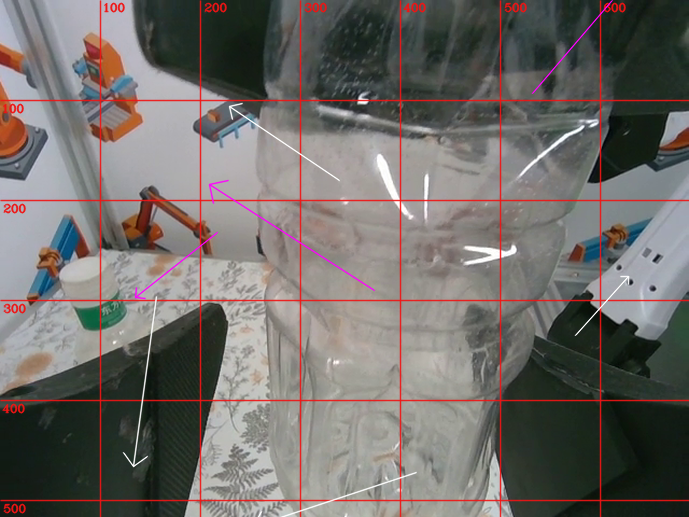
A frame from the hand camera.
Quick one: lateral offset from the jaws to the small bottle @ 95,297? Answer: Left: 8.6 inches
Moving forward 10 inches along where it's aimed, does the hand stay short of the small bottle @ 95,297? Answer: No
